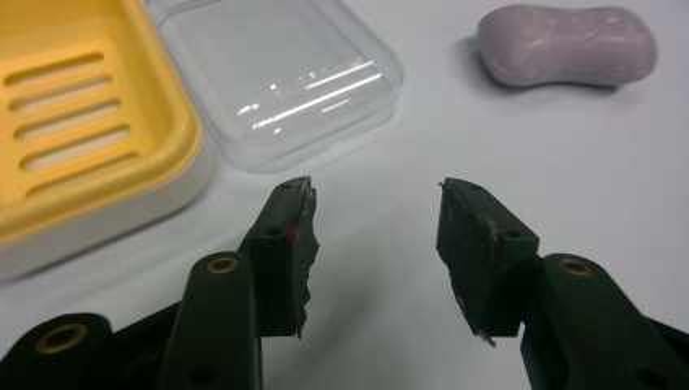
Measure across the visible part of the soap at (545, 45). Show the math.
True size ~ 9.4 cm
Opposite edges: (478, 45), (657, 45)
Apparent size = 657 - 478 = 179 px
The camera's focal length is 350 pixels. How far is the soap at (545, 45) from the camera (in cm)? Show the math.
Distance = focal length * true size / apparent size = 350 * 9.4 / 179 = 18.4 cm
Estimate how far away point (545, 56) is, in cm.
17.8
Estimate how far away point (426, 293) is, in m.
0.139
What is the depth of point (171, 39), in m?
0.196
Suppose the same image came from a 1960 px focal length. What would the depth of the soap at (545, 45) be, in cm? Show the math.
Distance = focal length * true size / apparent size = 1960 * 9.4 / 179 = 102.9 cm
